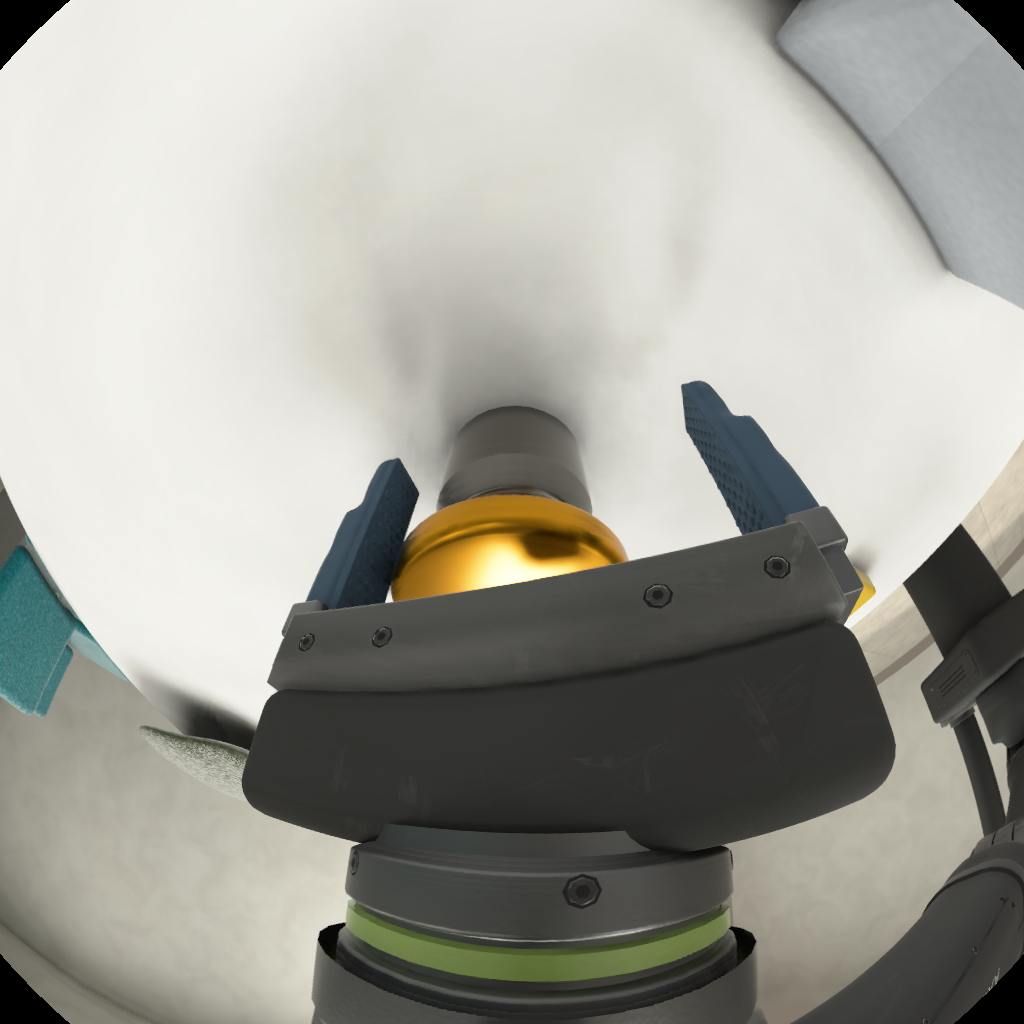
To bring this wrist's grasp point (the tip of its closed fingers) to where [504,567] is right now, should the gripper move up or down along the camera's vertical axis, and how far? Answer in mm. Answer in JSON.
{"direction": "down", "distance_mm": 43}

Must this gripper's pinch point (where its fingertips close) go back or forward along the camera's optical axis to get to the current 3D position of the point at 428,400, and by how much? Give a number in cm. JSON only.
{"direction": "forward", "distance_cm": 2.6}

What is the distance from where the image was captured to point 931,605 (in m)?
0.410

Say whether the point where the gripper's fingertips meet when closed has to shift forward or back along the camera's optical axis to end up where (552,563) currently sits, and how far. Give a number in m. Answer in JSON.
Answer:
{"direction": "back", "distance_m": 0.035}

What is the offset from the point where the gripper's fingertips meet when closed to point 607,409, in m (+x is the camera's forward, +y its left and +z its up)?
(0.027, -0.033, 0.020)

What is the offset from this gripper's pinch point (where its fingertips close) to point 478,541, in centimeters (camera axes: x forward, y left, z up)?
(-4.0, 2.0, -3.5)

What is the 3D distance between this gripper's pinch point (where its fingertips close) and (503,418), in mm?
27

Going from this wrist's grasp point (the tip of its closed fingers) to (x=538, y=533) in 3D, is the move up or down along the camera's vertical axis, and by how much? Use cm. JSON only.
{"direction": "down", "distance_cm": 3.3}

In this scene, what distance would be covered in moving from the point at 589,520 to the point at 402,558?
0.057m

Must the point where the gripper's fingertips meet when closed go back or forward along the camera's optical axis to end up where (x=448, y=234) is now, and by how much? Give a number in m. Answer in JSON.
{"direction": "back", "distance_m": 0.022}

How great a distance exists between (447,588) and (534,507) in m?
0.039

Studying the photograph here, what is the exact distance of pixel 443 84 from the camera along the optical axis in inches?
3.44

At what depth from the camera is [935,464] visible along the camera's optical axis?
18.3 centimetres

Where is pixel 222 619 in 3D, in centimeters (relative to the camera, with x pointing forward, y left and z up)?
(31.8, 28.2, -10.5)

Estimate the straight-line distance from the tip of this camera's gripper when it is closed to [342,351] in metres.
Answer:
0.097

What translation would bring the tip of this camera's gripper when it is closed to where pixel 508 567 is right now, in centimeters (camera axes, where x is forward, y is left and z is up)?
(-3.3, 1.1, -4.3)

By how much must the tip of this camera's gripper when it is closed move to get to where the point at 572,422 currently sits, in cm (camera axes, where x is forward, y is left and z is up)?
(3.3, -1.8, 1.4)

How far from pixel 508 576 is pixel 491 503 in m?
0.023

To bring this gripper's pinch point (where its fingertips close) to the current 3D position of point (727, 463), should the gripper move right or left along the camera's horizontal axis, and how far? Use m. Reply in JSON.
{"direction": "right", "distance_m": 0.049}

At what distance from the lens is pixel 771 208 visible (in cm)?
11.0
